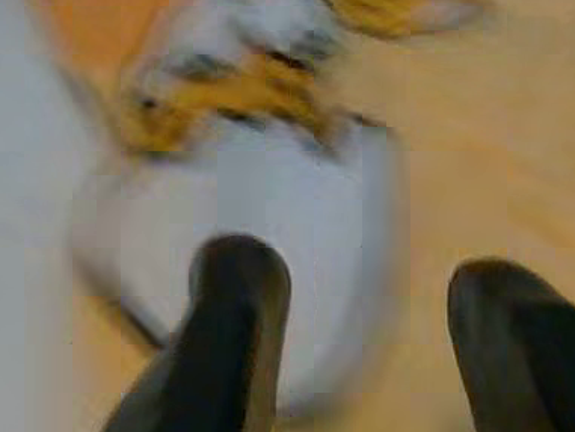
Looking at this photo, what's the depth of the spot at pixel (x=382, y=269)? No need to be exact. Write numbers in words.
Twenty centimetres.
Looking at this photo, what's the depth of the spot at pixel (x=326, y=145)? No need to be exact. Write numbers in words.
Twenty-four centimetres.
Looking at this photo, what's the depth of the spot at pixel (x=36, y=204)? No need to be exact. Write numbers in words.
Twenty-five centimetres.
Looking at this photo, what's the depth of the spot at pixel (x=322, y=342)? No need to be exact. Write numbers in words.
Eighteen centimetres.
Looking at this photo, what's the depth of the spot at pixel (x=65, y=56)? No need to be exact. Write numbers in words.
Thirty-two centimetres.
Looking at this photo, what's the depth of the spot at pixel (x=43, y=398)? No need to be exact. Write numbers in words.
Nineteen centimetres.
How much is the distance from the spot at pixel (x=361, y=80) to the spot at pixel (x=322, y=342)? No need to be exact. Write numbers in words.
Thirteen centimetres.
Distance of the spot at pixel (x=361, y=80) from the lens? No need to be exact. Write numbers in words.
Twenty-seven centimetres.
